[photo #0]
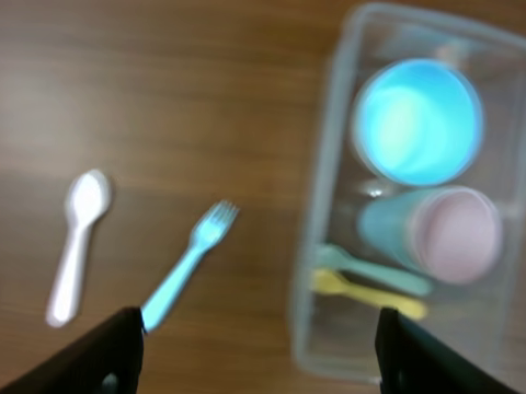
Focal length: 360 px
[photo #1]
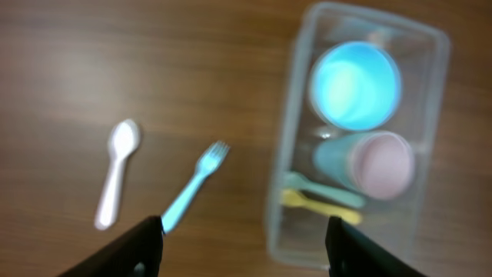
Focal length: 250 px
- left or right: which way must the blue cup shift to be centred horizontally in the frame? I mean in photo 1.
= left
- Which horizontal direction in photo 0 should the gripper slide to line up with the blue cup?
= right
